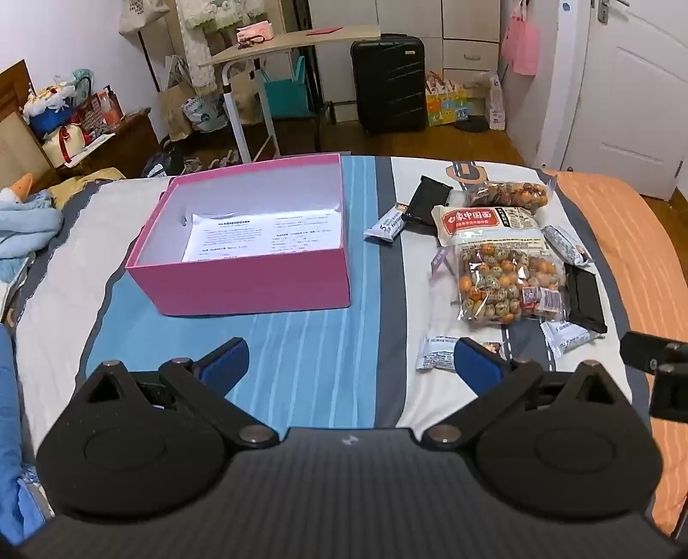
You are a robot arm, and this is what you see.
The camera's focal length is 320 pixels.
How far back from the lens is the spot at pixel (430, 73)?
around 60.8 in
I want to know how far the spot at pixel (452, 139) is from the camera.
around 61.7 in
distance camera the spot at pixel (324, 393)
around 13.0 in
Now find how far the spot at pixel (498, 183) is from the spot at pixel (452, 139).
around 52.0 in
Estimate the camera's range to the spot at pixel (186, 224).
around 20.3 in
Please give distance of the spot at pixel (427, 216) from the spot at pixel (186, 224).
around 16.1 in
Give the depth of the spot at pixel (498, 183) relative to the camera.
around 16.3 in
